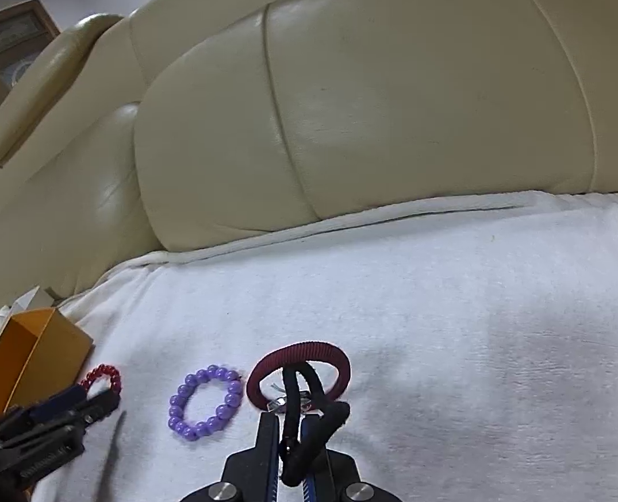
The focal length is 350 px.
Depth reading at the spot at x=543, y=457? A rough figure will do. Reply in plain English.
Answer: Roughly 12 centimeters from the viewpoint.
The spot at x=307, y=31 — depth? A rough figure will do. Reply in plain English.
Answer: Close to 30 centimeters.
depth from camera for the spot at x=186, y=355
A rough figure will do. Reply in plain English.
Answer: It's about 25 centimeters away.
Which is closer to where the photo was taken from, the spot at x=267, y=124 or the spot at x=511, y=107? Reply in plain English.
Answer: Going with the spot at x=511, y=107.
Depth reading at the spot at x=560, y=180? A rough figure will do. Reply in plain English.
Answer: 25 centimeters, roughly.
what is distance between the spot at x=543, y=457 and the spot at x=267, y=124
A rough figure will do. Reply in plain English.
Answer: 32 centimeters or so.
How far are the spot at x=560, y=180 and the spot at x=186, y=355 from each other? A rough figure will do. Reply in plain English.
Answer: Around 35 centimeters, point to point.
